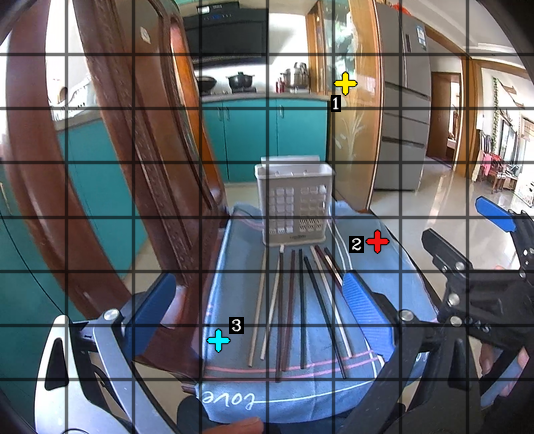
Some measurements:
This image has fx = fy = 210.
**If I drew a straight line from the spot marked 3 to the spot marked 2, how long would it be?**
Around 0.369 meters

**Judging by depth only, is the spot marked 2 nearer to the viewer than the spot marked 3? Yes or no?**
No

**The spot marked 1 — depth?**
Around 1.110 meters

